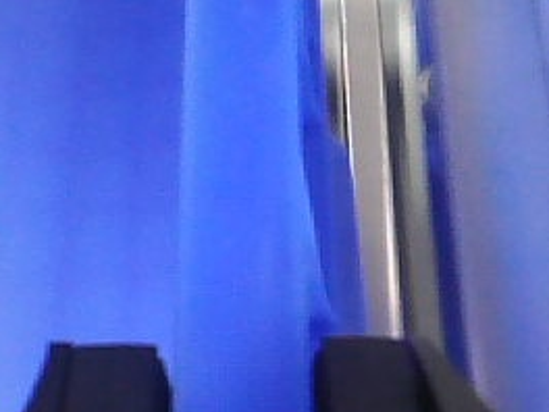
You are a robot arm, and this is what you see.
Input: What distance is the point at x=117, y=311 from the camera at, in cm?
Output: That's 28.6 centimeters.
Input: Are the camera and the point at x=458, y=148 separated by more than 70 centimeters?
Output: no
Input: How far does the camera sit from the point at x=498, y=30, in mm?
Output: The point at x=498, y=30 sits about 318 millimeters away.
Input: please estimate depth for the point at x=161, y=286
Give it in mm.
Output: I'd say 290 millimeters.
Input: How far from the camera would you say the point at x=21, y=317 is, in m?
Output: 0.290 meters or so.
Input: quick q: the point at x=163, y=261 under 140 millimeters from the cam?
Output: no
